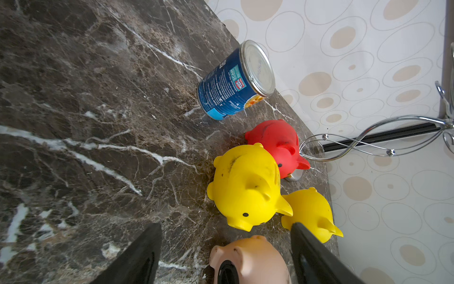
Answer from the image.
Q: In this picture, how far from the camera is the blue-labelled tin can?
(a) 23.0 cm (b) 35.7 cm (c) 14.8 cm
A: a
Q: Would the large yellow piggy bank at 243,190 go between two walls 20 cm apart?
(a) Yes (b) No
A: a
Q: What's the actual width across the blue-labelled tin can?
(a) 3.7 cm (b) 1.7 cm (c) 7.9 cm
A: c
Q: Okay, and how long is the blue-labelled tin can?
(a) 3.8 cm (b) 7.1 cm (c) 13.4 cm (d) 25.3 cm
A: c
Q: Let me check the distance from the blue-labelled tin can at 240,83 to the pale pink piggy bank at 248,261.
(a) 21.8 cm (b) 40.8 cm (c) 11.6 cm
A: a
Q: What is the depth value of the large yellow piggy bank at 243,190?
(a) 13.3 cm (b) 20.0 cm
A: b
